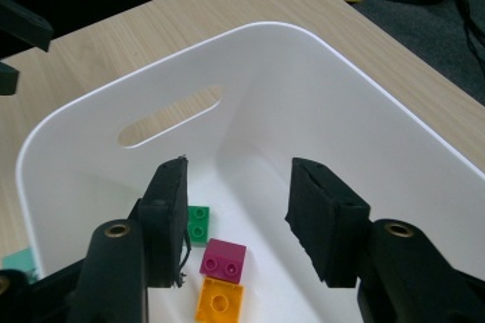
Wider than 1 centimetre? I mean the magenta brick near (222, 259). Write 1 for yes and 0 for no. 1
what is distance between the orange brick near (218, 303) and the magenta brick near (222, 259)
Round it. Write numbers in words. Three centimetres
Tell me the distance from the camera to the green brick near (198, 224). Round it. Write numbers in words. Twenty-five centimetres
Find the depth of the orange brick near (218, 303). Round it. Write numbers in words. Twenty-two centimetres
